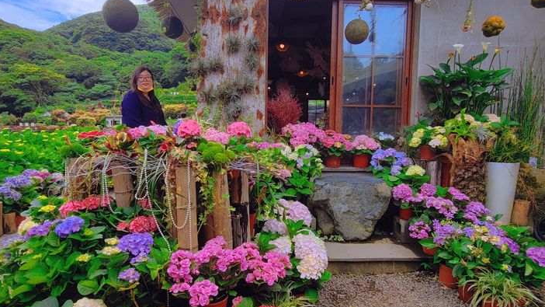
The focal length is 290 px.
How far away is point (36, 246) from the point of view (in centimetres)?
137

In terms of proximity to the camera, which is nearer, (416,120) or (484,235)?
(484,235)

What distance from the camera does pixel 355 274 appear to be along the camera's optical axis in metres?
2.28

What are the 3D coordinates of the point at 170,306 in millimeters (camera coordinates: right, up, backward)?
(-502, -752, -1431)

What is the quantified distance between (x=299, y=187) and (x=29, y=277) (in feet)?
6.08

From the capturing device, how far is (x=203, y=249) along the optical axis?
4.51 feet

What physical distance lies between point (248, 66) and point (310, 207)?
5.57 feet

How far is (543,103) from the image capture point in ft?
10.6

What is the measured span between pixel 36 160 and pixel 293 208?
150 inches

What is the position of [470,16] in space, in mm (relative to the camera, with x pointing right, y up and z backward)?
(2031, 1404, -2948)

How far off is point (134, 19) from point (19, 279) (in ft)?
9.55

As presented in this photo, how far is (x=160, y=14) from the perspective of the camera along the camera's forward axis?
478 cm

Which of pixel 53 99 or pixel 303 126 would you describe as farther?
pixel 53 99

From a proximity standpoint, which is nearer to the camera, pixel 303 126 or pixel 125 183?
pixel 125 183

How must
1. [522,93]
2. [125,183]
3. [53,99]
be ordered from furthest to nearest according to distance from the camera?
[53,99], [522,93], [125,183]

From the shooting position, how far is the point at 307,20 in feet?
18.8

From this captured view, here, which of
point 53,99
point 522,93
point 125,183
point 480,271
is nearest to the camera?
point 125,183

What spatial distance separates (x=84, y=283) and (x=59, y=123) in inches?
422

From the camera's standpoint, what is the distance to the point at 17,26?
18798 mm

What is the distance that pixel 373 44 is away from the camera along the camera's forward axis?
3.43 meters

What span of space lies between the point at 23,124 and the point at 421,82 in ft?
42.5

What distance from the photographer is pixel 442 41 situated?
3.28 meters

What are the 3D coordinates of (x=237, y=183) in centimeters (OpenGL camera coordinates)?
(-20, -17, -166)
